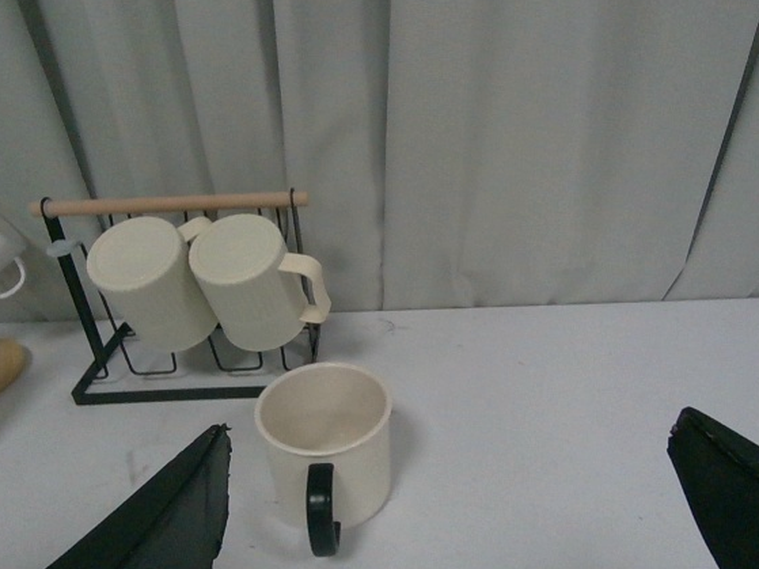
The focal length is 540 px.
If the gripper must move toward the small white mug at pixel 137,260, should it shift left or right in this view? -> left
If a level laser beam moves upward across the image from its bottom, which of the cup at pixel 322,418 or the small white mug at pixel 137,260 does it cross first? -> the cup
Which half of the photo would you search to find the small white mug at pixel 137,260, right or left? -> left
